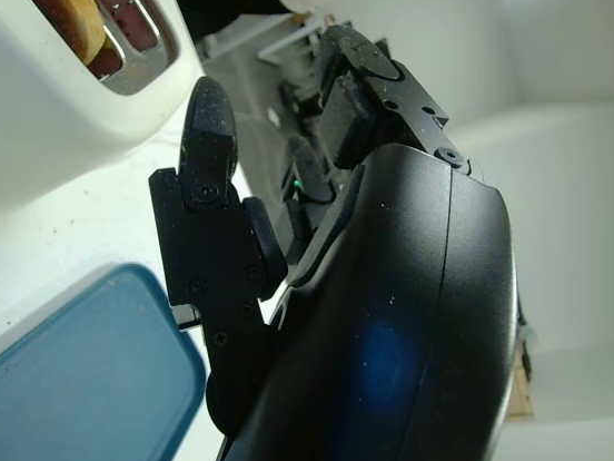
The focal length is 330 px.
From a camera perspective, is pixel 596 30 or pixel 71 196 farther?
pixel 596 30

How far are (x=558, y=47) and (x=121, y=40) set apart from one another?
152.76 inches

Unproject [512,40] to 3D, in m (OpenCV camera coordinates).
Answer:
(1.872, -1.737, 3.163)

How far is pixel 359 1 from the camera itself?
316.7 centimetres

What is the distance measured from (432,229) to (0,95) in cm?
14.3

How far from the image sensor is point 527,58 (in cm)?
317.4

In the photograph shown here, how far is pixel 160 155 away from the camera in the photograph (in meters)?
0.371

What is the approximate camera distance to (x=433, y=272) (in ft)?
0.209

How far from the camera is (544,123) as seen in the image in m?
3.011

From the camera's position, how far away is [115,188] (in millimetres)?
299

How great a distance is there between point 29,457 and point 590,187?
3894 millimetres

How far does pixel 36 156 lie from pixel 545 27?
12.895 feet

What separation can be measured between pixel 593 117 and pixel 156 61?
12.450 feet

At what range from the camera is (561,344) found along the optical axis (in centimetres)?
338.1

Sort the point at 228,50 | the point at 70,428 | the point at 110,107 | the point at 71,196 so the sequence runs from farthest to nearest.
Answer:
the point at 228,50 > the point at 71,196 > the point at 70,428 > the point at 110,107

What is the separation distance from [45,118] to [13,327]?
0.161m

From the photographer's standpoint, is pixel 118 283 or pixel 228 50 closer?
pixel 118 283

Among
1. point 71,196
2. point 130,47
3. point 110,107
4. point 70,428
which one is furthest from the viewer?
point 71,196

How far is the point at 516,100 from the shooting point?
326.2cm

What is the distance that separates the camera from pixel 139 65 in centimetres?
15.0

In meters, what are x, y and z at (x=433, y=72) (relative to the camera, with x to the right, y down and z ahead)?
(1.215, -1.525, 3.313)

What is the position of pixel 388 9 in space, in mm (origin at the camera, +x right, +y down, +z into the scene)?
(769, -2087, 3174)

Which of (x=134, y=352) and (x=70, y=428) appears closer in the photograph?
(x=70, y=428)
